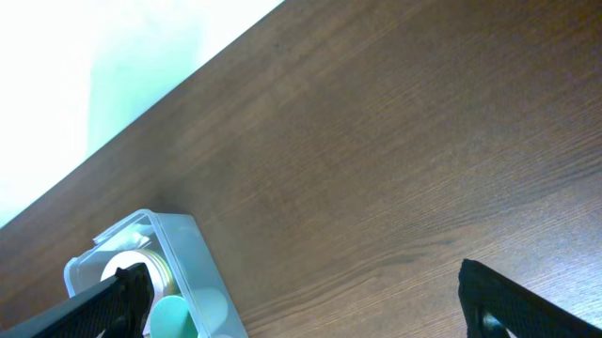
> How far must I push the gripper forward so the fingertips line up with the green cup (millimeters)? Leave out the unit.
206
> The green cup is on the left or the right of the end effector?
left
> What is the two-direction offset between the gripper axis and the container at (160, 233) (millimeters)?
182 left, 172 down
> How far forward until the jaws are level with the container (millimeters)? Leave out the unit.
253
